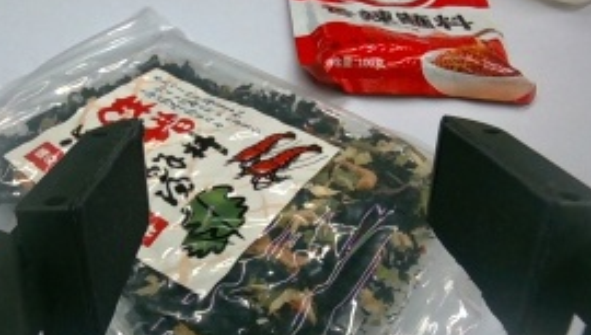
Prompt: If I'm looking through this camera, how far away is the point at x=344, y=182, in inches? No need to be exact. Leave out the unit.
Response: 8

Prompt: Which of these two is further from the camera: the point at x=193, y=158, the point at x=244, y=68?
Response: point at x=244, y=68

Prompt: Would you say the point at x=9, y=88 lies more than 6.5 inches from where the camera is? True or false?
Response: true

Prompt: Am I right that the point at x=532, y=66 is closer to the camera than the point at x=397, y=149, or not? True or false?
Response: false

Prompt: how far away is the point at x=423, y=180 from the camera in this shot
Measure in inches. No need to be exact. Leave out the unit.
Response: 9

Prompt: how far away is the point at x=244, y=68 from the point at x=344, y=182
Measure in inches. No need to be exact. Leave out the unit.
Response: 4

